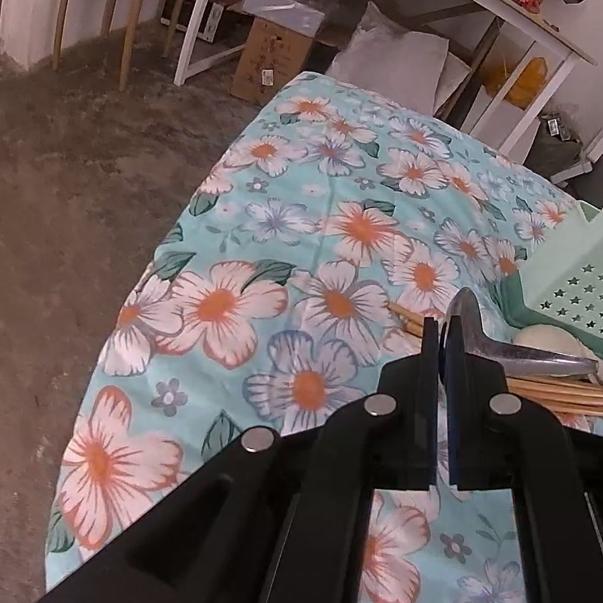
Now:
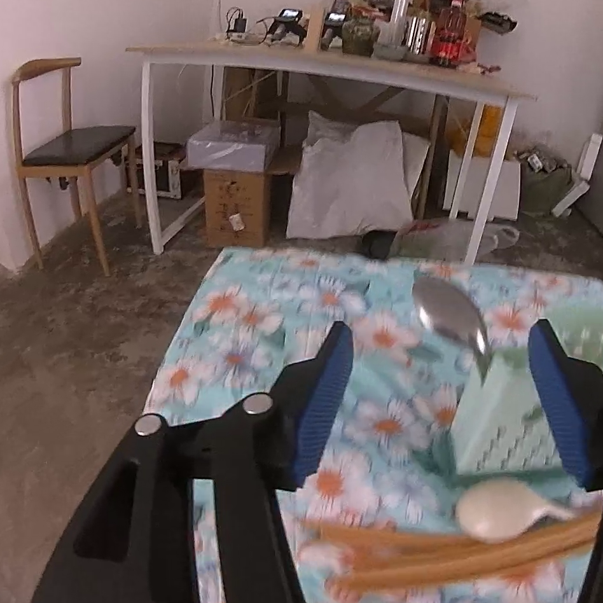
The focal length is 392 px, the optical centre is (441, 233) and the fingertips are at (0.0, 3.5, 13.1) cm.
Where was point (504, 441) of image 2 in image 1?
[577, 286]
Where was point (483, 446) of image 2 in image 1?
[559, 286]
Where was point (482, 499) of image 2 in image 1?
[541, 335]
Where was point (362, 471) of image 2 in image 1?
[453, 275]
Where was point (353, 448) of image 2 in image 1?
[445, 253]
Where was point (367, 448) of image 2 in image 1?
[456, 259]
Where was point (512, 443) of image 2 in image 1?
[581, 291]
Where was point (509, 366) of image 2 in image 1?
out of view
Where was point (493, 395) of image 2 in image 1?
[601, 229]
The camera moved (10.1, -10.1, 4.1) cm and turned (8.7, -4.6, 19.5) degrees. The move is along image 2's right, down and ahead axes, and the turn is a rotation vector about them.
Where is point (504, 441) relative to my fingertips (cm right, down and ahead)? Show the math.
In image 1: (577, 286)
Lens distortion: too large to triangulate
Depth ≈ 22.9 cm
Right of the camera ≈ 4.1 cm
Down from the camera ≈ 13.7 cm
Offset = (right, down, depth) - fingertips = (4.1, 13.7, 22.9) - (0.0, 3.5, 13.1) = (4.1, 10.2, 9.8) cm
Between the fingers? no
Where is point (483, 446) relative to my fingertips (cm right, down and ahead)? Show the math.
In image 1: (559, 286)
Lens distortion: too large to triangulate
Depth ≈ 23.1 cm
Right of the camera ≈ 2.8 cm
Down from the camera ≈ 14.2 cm
Offset = (right, down, depth) - fingertips = (2.8, 14.2, 23.1) - (0.0, 3.5, 13.1) = (2.8, 10.7, 10.0) cm
Between the fingers? no
